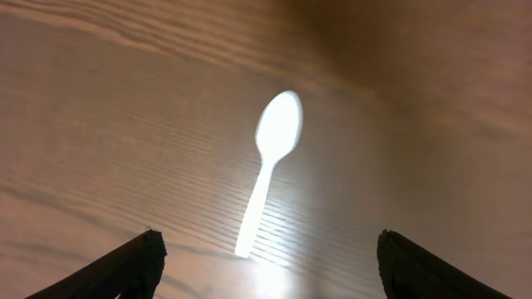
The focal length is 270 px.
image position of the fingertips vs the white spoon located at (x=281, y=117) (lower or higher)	Lower
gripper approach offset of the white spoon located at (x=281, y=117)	16.2 cm
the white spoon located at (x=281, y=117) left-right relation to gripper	Right
